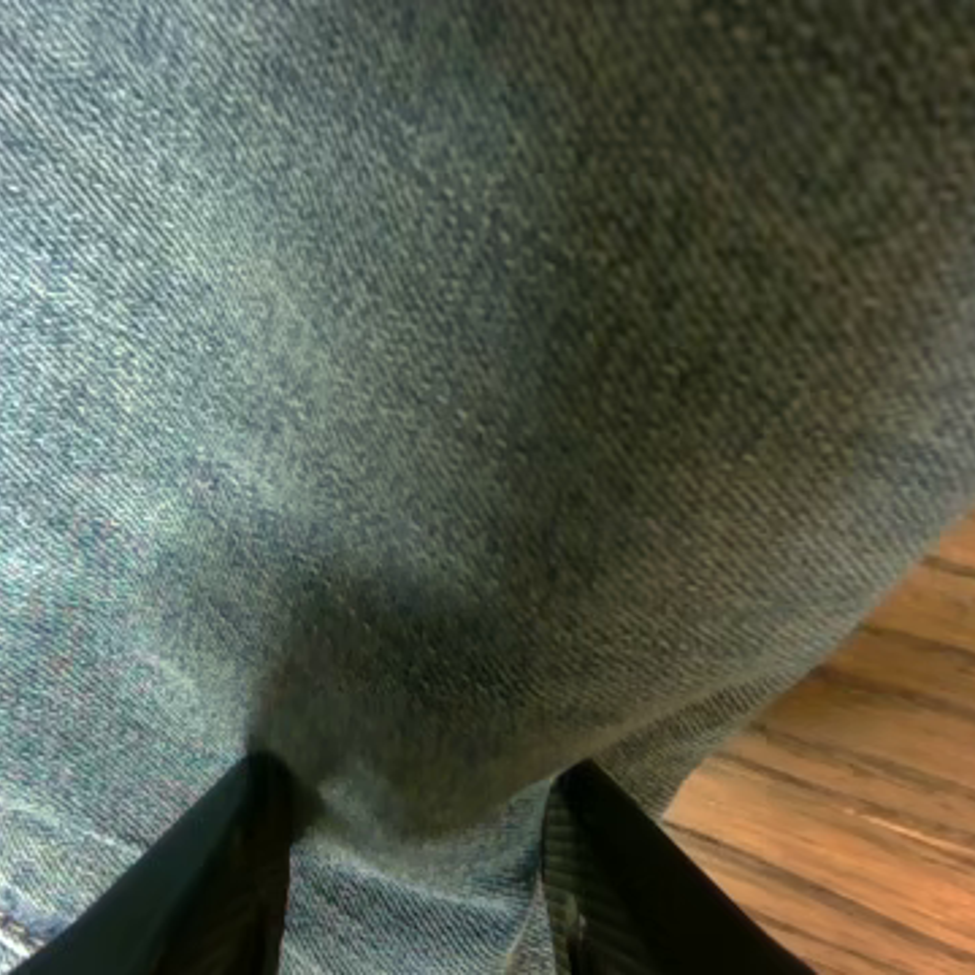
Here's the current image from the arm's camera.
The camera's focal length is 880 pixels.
The denim is located 1.8 inches from the end effector's fingertips.
